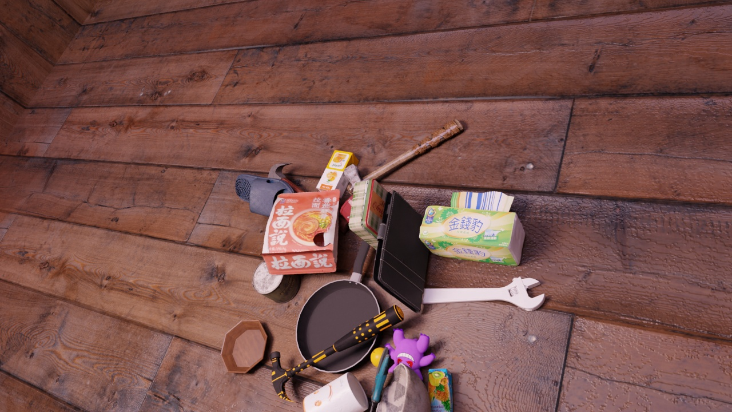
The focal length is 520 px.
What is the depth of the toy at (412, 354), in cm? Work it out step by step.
Endpoints: (384, 345), (435, 356)
Real span ~ 10.2 cm
Span in pixels = sqrt((435 - 384)**2 + (356 - 345)**2) = 52 px
Depth = focal length * real span / span in pixels = 520 * 10.2 / 52 = 102.0 cm
